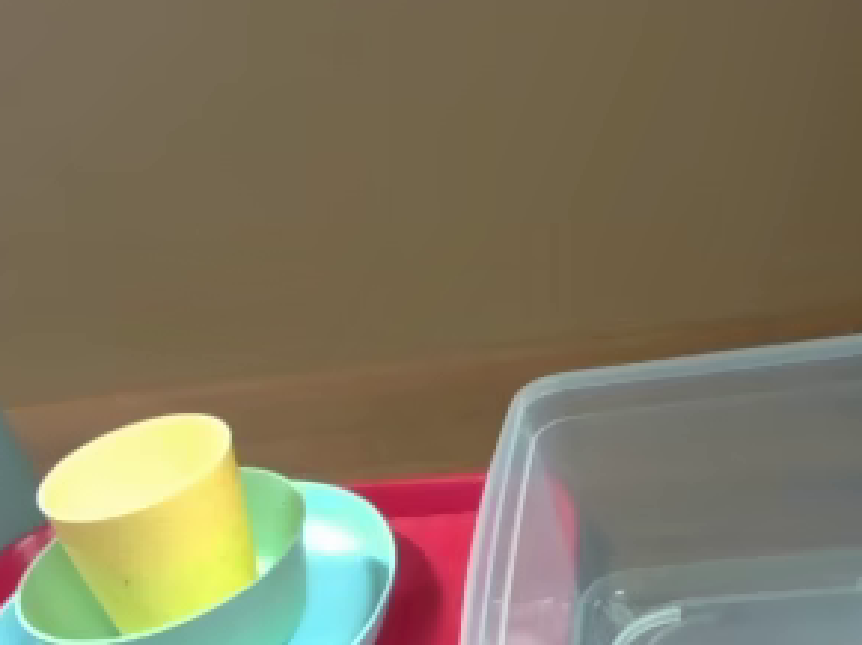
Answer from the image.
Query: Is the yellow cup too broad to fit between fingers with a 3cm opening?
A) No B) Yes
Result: B
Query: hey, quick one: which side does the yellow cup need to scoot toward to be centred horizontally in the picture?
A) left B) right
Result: B
